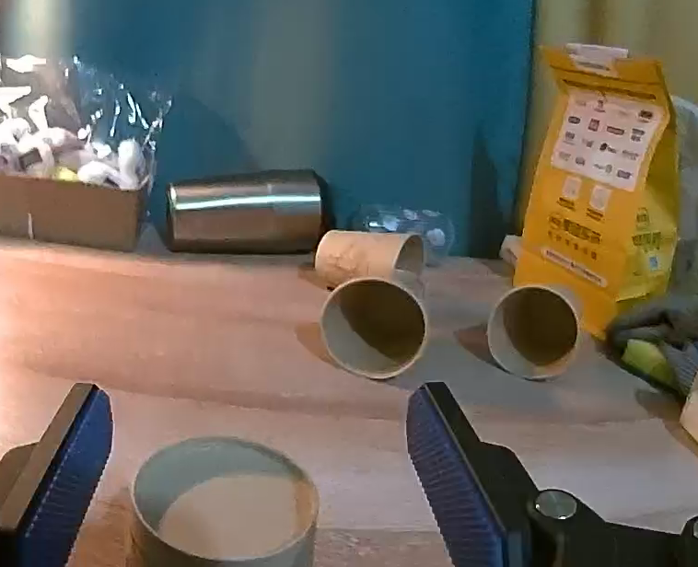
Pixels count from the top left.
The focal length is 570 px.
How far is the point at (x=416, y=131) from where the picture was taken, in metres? 0.636 m or so.
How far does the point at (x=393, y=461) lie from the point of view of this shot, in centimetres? I'd say 30.8 cm.
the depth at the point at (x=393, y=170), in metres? 0.649 m.
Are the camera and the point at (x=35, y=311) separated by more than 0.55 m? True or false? false
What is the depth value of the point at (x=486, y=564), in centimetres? It's 7.7 cm away.
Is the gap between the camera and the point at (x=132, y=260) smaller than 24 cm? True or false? false
